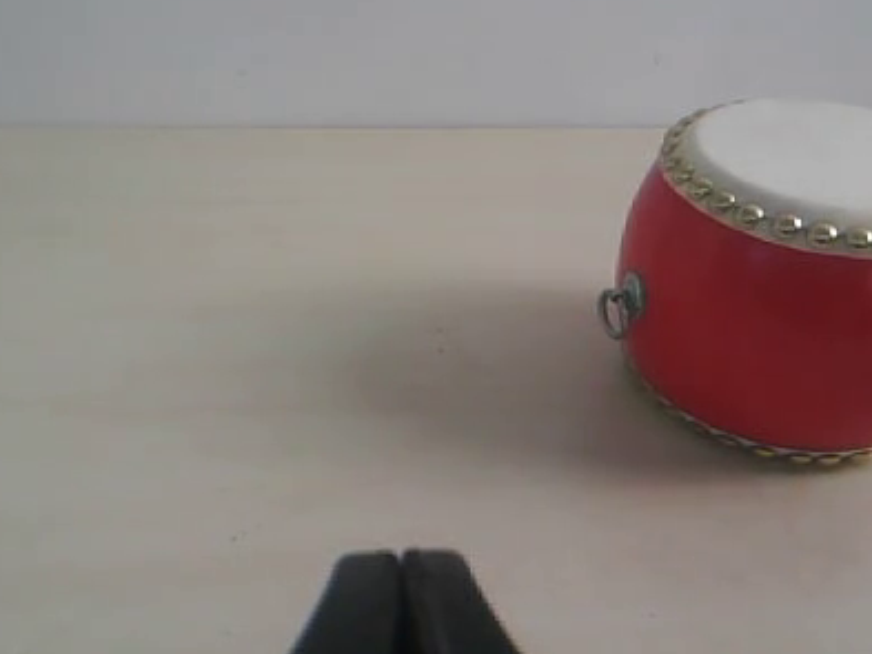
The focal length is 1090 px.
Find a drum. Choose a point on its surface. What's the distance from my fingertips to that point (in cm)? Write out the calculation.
Where the fingertips would meet: at (403, 631), depth ≈ 12.0 cm
Drum: at (815, 282), depth ≈ 34.9 cm
Ahead = object depth - fingertip depth = 34.9 - 12.0 = 22.9 cm
Right of the fingertips ≈ 13.4 cm
Down from the fingertips ≈ -5.0 cm
Total distance = √(ahead² + right² + down²) = √(22.9² + 13.4² + (-5.0)²) = 27.0 cm
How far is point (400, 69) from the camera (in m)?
0.656
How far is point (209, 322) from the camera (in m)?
0.475
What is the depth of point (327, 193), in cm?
58.9
